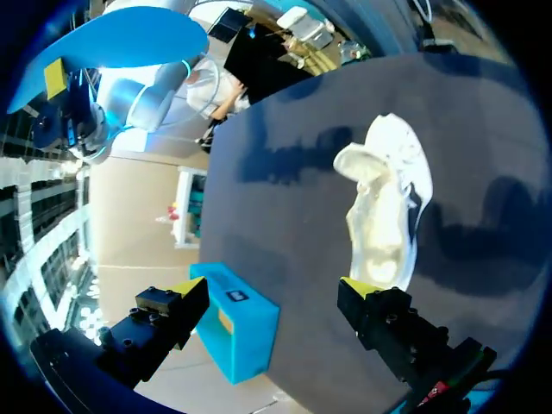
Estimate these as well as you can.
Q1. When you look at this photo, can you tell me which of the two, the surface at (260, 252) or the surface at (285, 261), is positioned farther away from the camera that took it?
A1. surface at (260, 252)

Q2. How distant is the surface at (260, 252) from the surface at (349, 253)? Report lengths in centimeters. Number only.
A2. 27.0

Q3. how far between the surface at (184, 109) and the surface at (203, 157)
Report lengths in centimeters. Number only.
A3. 65.4

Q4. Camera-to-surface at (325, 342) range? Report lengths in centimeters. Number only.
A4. 31.6

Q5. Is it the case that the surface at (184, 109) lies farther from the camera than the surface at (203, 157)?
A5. no

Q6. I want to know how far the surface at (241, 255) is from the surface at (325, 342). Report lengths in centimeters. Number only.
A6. 37.9

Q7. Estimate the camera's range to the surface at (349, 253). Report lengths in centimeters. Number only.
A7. 31.1

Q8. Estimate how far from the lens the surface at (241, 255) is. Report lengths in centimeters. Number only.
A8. 58.8

